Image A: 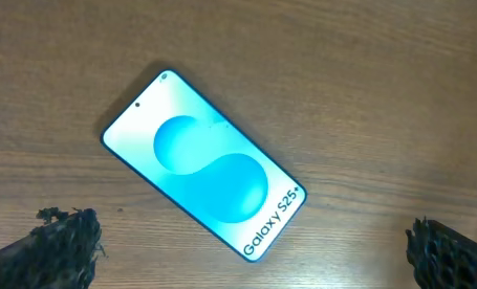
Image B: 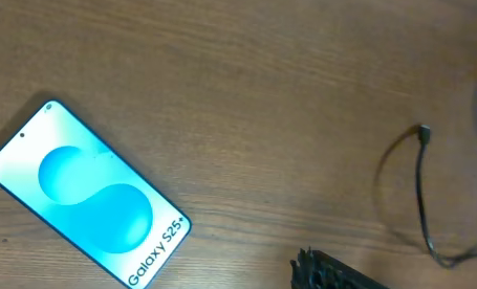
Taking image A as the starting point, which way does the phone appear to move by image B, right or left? left
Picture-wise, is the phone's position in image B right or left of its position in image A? left
